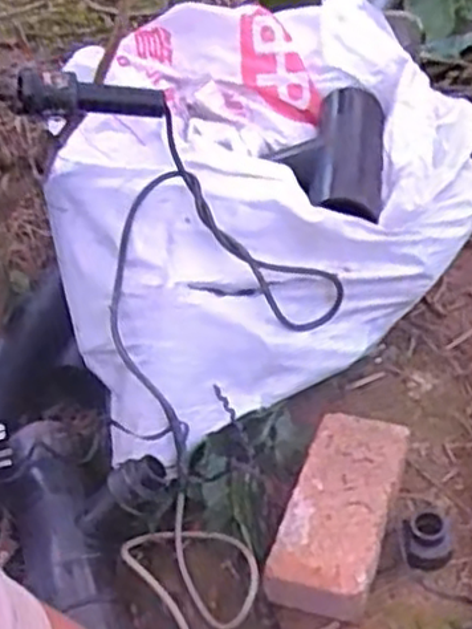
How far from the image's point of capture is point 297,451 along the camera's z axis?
3.486 feet

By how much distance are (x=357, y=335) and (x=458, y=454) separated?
19.3 centimetres

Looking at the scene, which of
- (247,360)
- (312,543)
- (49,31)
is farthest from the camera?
(49,31)

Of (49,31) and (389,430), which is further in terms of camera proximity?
(49,31)

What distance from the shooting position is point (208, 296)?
3.224 feet

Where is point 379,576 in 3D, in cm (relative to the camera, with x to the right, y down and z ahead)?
(15.8, 28.8, 92.5)

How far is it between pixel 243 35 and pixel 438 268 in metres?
0.470

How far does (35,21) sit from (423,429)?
163.5cm

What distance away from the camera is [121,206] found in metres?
1.029

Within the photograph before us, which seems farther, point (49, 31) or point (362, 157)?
point (49, 31)

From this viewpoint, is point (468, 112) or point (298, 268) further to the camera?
point (468, 112)

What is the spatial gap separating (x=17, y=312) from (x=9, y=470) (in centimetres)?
26.4

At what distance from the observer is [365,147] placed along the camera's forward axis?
42.66 inches

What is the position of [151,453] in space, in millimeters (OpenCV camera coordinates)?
(-97, 160, 982)

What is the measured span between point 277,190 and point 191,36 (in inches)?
14.71

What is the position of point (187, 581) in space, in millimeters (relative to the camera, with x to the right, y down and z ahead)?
(-55, 310, 989)

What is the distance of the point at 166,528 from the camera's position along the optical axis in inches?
39.39

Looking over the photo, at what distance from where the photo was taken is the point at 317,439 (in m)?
0.998

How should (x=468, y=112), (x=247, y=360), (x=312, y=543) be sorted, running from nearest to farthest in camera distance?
(x=312, y=543), (x=247, y=360), (x=468, y=112)

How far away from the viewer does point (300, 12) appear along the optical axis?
4.003ft

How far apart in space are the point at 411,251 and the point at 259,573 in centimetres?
41.2

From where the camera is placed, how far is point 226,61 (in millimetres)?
1195

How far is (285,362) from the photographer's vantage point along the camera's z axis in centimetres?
100.7
